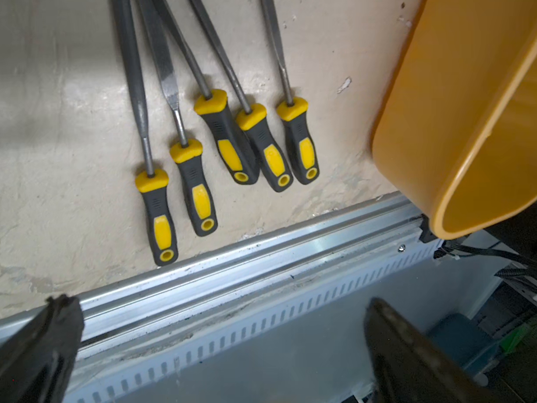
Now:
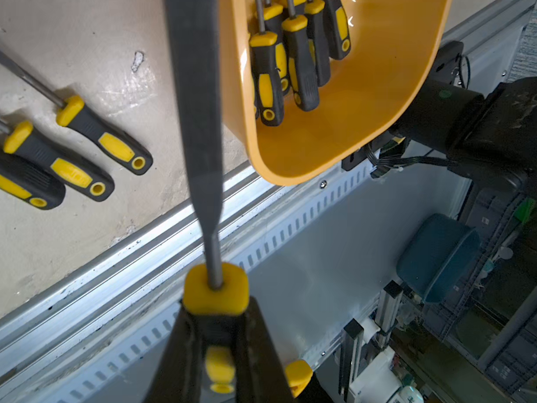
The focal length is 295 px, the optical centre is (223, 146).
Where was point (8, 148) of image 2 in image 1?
[244, 125]
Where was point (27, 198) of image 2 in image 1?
[236, 171]
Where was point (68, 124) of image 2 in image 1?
[289, 120]
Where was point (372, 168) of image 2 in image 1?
[437, 248]
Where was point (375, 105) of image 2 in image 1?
[504, 189]
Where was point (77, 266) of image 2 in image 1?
[207, 249]
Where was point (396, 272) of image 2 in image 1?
hidden
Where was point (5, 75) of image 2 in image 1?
[265, 61]
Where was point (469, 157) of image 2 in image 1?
out of view
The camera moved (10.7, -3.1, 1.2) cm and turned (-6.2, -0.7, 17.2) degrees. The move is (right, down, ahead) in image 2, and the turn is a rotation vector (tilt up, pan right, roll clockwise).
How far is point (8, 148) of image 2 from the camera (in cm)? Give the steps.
In image 1: (244, 125)
Lens distortion: small
Corrected for the turn = (244, 125) rotated by (6.2, 0.7, -17.2) degrees = (236, 87)
Shift in x = 236 − 8 = 228 px
Pixels from centre = 236 − 223 = 13 px
Depth = (focal length × move right − pixels from centre × move ahead) / shift = (295 × 10.7 − 13 × 1.2) / 228 = (3156.5 − 15.6) / 228 = 3140.9 / 228 = 13.8 cm
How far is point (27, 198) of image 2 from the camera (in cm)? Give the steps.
In image 1: (236, 171)
Lens distortion: small
Corrected for the turn = (236, 171) rotated by (6.2, 0.7, -17.2) degrees = (242, 134)
Shift in x = 242 − 27 = 215 px
Pixels from centre = 242 − 223 = 19 px
Depth = (focal length × move right − pixels from centre × move ahead) / shift = (295 × 10.7 − 19 × 1.2) / 215 = (3156.5 − 22.8) / 215 = 3133.7 / 215 = 14.6 cm
